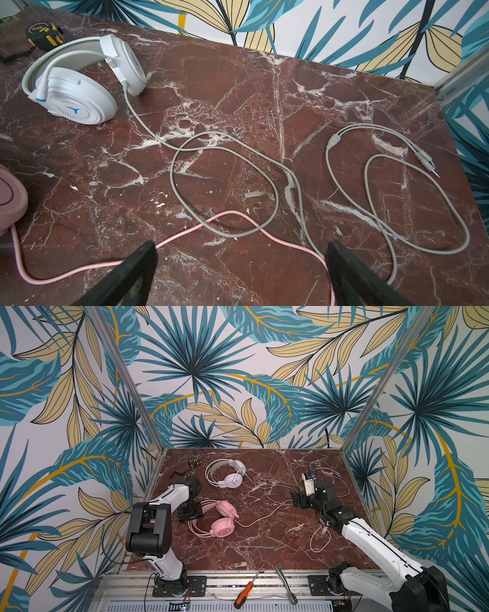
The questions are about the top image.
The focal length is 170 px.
Q1. The white headphones at (79, 101) — how far ahead of the fingertips along the approach axis? Spell it out.
A1. twenty-one centimetres

Q2. Give the lateral move that would center the gripper on the white headphones at (79, 101). Spell it out.
A2. twenty-four centimetres to the left

